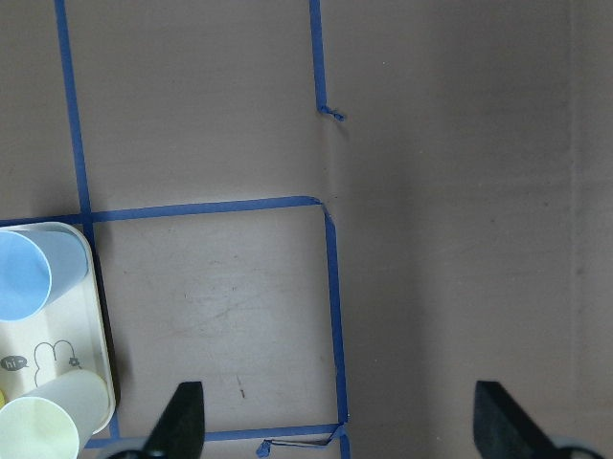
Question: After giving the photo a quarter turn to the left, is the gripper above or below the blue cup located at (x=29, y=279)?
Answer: Above

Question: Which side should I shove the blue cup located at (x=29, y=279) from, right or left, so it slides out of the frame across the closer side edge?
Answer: Right

